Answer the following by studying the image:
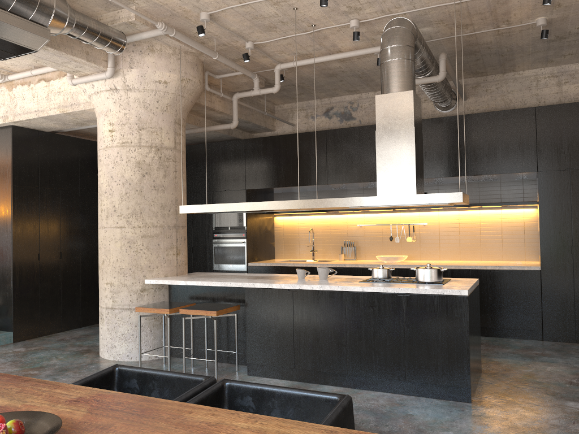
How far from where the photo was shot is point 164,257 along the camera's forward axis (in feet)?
19.6

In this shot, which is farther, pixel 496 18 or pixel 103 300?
pixel 103 300

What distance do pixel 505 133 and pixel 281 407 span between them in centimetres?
555

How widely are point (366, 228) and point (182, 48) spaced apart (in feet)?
13.9

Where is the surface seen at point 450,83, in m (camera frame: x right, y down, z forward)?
(2.55, -2.12, 7.95)

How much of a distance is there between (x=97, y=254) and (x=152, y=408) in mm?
6754

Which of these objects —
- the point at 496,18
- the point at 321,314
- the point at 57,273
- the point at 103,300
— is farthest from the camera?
the point at 57,273

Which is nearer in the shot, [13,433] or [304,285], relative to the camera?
[13,433]

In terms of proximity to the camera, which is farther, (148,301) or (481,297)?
(481,297)

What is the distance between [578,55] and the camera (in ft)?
22.5

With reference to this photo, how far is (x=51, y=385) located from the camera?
7.96ft

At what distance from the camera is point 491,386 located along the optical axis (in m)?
4.64

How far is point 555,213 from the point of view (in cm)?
638

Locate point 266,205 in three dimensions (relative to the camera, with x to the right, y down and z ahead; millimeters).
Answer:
(-248, -123, 5309)

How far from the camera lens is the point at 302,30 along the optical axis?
19.0ft

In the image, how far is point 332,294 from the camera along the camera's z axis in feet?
15.5

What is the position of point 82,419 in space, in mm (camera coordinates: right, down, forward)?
(-816, 796, 1974)

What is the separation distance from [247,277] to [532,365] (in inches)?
126

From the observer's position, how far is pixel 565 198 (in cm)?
633

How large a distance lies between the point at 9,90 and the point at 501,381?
6.97 metres

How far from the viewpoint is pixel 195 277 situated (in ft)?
19.4

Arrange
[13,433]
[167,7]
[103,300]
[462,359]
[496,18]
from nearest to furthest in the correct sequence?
[13,433], [462,359], [167,7], [496,18], [103,300]

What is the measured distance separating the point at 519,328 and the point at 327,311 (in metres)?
3.23
